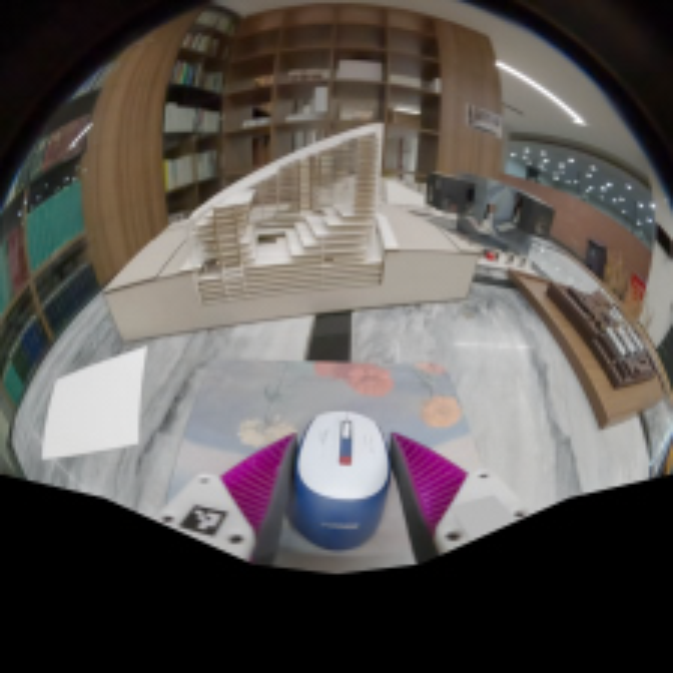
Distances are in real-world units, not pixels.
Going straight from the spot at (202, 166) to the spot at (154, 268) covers 238 centimetres.
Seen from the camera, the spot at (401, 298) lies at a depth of 37 centimetres.
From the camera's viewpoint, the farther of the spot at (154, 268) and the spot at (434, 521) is the spot at (154, 268).
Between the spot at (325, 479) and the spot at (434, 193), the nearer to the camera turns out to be the spot at (325, 479).
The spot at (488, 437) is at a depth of 20 centimetres.
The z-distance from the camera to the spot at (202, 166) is 183 centimetres.
